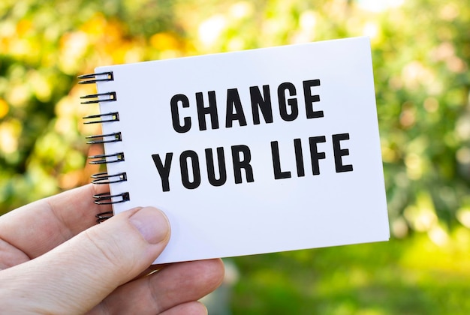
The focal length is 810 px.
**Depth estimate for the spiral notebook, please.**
11.7 inches

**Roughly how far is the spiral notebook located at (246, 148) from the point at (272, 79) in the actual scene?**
1.1 inches

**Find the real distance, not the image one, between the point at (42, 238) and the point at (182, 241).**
2.6 inches

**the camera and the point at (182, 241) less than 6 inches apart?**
No

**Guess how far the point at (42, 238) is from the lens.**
13.0 inches

